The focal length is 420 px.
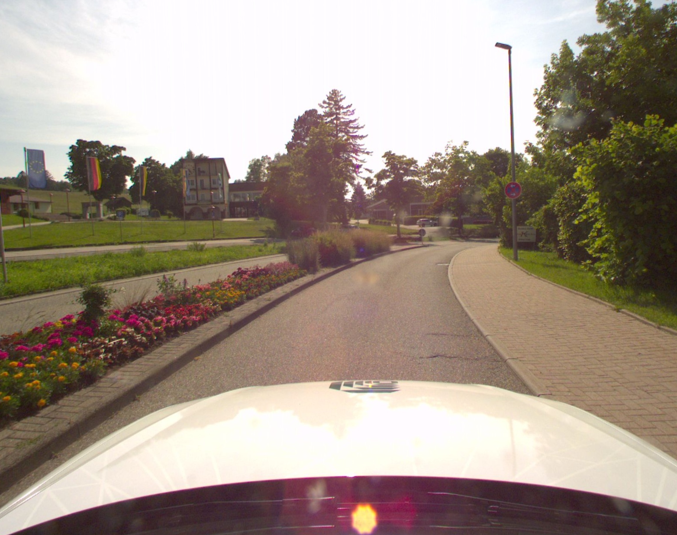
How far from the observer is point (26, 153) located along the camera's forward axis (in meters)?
33.6

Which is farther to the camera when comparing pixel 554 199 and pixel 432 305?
pixel 554 199

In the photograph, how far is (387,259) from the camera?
19514 millimetres

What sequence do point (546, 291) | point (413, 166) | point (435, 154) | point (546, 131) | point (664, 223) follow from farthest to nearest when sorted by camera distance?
point (435, 154) > point (413, 166) > point (546, 131) > point (546, 291) > point (664, 223)

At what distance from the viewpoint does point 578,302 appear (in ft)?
23.3

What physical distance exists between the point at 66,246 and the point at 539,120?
35.8 m

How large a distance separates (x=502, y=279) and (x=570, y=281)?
6.26 ft

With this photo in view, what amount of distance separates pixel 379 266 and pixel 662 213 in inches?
395

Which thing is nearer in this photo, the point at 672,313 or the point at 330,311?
the point at 672,313

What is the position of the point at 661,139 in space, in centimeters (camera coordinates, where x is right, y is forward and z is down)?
(480, 585, -187)

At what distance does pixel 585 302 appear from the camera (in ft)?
23.1

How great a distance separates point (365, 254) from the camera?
19357mm

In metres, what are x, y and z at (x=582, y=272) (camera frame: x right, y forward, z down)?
(5.94, 9.98, 0.11)

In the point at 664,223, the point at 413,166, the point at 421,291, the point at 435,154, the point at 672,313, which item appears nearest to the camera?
the point at 672,313

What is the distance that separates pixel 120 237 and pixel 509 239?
35071 mm

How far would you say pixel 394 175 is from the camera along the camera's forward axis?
145 feet

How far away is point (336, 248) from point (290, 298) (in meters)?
6.15

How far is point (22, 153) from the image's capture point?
33.3 metres

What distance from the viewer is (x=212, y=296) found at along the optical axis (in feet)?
25.0

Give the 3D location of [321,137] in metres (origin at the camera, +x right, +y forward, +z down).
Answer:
(-1.22, 30.67, -9.59)

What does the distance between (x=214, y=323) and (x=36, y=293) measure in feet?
22.7

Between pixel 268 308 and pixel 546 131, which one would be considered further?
pixel 546 131

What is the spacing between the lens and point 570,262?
42.0 feet
